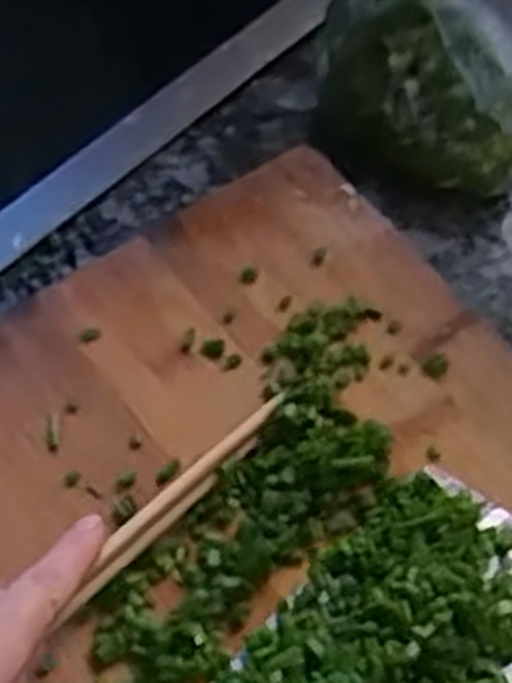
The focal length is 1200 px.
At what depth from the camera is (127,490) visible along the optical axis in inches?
18.64

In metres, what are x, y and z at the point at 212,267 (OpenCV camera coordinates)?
(-0.020, -0.032, 0.533)

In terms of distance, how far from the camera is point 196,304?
0.523 m

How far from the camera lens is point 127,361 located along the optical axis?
1.661ft

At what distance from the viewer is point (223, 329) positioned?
51.8 centimetres

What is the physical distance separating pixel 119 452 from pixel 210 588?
71 mm

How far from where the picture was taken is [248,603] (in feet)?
1.464

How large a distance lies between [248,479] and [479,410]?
0.104 metres

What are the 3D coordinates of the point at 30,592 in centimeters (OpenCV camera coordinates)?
(-7.6, 8.5, 39.8)

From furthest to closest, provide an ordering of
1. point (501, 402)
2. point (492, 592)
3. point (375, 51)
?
1. point (375, 51)
2. point (501, 402)
3. point (492, 592)

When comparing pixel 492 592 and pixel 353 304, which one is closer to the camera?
pixel 492 592

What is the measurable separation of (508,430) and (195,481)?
132 mm

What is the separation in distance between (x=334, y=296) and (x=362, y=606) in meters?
0.144

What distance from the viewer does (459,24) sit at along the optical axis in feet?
1.859

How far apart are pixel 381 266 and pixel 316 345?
0.165 feet

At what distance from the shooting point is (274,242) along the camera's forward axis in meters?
0.541

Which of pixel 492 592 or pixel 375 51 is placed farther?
pixel 375 51

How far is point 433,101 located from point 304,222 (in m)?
0.089

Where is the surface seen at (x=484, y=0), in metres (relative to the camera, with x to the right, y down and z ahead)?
(0.101, -0.151, 0.560)

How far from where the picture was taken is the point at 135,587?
44.8 centimetres

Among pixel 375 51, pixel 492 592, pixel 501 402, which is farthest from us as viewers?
pixel 375 51

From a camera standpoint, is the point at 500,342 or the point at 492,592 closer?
the point at 492,592

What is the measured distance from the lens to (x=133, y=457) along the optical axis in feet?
1.583
